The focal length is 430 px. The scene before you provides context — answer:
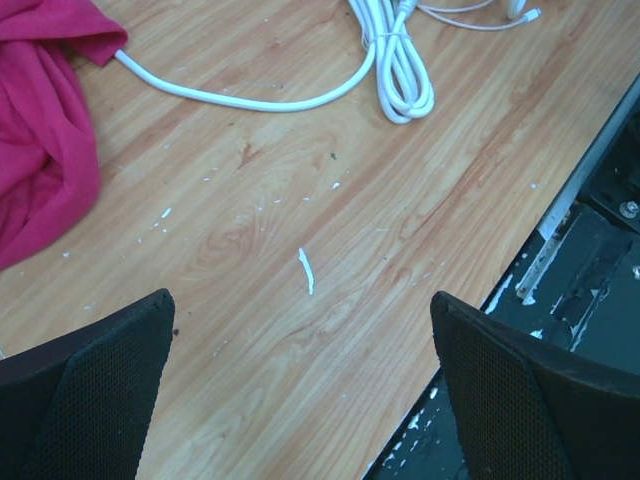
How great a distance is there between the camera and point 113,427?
0.10m

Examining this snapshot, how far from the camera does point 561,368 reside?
8.2 centimetres

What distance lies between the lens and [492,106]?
1.256ft

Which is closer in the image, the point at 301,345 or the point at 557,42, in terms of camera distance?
the point at 301,345

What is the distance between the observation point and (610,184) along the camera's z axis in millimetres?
361

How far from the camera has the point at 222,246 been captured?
298 millimetres

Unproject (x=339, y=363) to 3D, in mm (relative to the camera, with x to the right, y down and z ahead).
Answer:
(12, 81, 282)

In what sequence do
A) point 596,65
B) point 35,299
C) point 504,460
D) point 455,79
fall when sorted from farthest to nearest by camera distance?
point 596,65
point 455,79
point 35,299
point 504,460

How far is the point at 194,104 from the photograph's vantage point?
336 mm

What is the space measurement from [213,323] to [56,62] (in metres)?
0.23

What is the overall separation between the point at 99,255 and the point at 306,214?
0.475 feet

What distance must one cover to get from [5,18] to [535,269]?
409 mm

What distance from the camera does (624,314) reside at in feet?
1.07

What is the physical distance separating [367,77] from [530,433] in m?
0.34

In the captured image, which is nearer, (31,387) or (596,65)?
(31,387)

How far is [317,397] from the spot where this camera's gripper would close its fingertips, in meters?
0.15

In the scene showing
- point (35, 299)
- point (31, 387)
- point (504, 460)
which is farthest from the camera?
point (35, 299)

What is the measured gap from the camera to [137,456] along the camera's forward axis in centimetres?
11.7

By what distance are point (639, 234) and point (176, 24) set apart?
1.362ft

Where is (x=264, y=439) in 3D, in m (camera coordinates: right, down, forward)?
(-0.034, 0.121, 0.258)

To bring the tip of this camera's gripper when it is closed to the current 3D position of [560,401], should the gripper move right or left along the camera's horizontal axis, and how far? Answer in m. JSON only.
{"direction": "right", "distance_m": 0.048}

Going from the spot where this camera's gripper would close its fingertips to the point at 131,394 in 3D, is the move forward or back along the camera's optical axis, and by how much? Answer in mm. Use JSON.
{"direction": "back", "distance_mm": 36}

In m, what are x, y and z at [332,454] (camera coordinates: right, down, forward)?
(0.007, 0.131, 0.261)

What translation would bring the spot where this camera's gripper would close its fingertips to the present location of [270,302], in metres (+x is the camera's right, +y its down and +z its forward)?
(-0.026, 0.022, 0.140)

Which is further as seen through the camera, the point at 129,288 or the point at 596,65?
the point at 596,65

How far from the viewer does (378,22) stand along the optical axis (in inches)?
14.48

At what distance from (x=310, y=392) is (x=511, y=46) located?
364 mm
